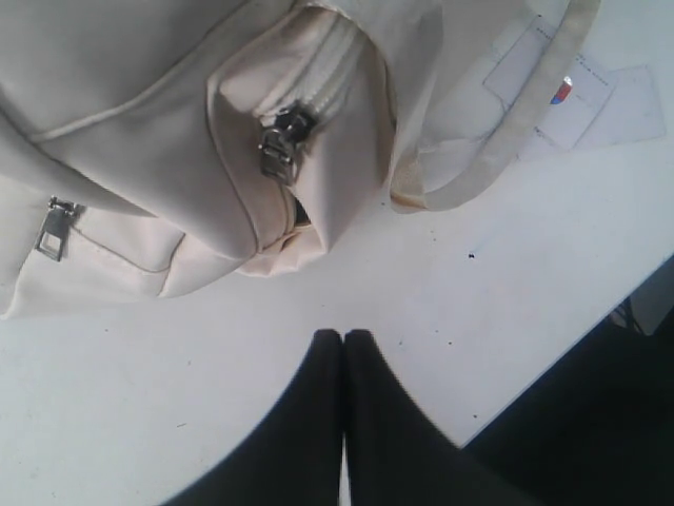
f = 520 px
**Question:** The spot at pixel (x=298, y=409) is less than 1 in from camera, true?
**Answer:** No.

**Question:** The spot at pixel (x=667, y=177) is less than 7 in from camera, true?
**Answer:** No.

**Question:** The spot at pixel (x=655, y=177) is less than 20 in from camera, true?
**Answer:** Yes.

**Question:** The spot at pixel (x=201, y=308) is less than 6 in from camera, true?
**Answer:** No.

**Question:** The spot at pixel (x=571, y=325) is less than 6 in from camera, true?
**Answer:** No.

